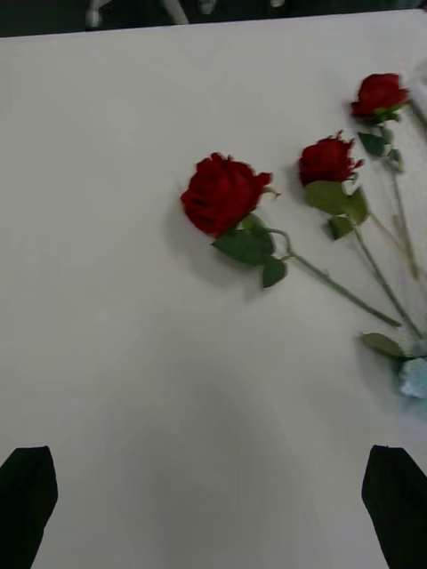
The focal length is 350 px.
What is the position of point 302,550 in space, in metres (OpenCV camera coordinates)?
(0.084, 0.249, 0.322)

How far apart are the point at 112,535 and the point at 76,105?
39.5 centimetres

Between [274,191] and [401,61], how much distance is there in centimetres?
57.3

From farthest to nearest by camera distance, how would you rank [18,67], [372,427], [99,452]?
[372,427]
[18,67]
[99,452]

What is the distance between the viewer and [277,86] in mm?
522

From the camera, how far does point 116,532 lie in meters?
0.263

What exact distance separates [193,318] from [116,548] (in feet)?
0.635

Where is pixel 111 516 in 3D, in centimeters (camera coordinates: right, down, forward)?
(-7.7, 17.8, 26.4)

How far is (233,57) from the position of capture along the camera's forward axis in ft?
1.631

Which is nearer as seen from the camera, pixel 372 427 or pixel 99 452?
pixel 99 452

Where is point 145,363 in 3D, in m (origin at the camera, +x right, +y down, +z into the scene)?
(-0.059, 0.070, 0.311)

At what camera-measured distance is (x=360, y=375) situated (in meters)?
0.420

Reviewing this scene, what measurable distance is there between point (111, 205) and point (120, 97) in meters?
0.139

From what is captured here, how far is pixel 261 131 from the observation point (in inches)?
18.74

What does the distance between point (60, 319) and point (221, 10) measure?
2050 millimetres

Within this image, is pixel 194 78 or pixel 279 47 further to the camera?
pixel 279 47

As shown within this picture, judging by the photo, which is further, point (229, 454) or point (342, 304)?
point (342, 304)

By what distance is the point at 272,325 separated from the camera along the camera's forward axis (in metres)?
0.385

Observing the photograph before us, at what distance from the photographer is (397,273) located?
1.685 ft

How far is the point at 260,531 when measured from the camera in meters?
0.311

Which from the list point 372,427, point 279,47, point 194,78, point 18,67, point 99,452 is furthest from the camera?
point 279,47

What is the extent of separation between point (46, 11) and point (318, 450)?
6.018ft

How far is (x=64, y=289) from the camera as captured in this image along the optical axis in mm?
299
